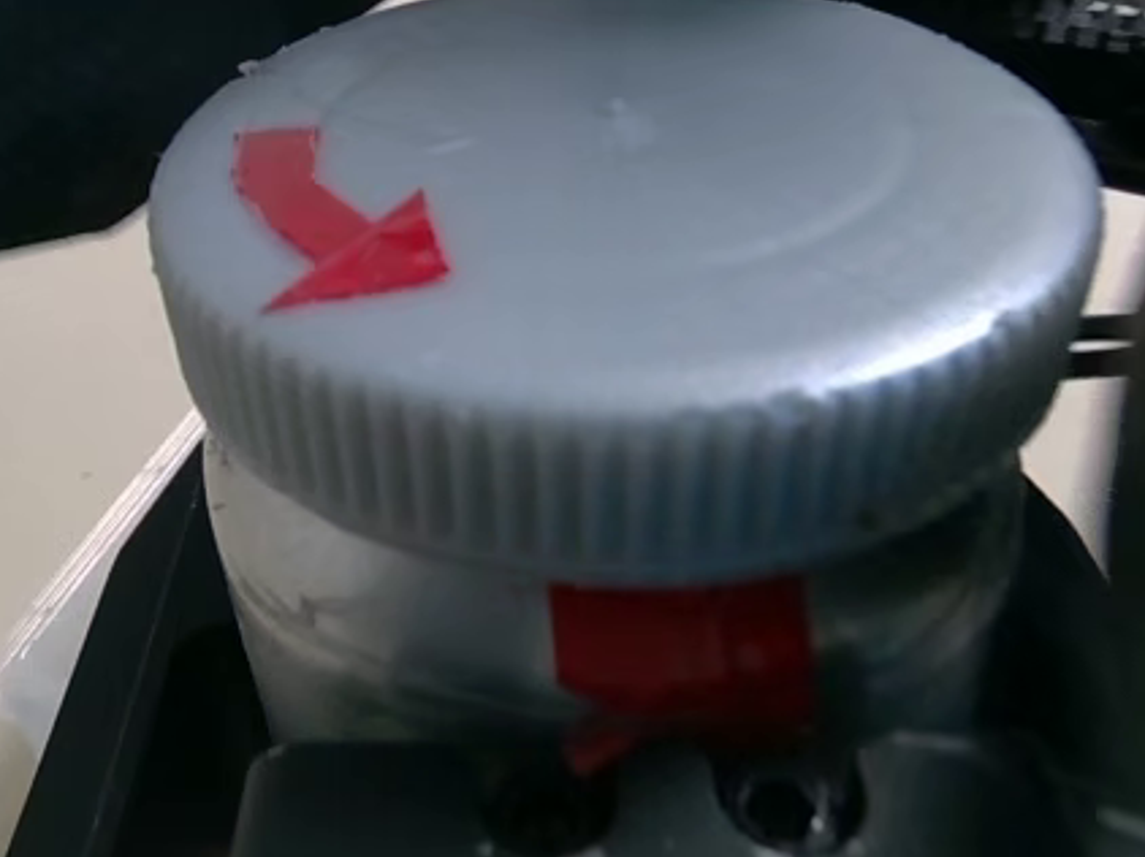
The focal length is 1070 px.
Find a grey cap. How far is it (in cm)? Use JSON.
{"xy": [576, 280], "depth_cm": 5.9}
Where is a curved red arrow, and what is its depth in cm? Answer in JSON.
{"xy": [364, 258], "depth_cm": 6.3}
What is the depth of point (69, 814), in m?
0.069
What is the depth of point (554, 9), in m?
0.088
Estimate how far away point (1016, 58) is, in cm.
10.6
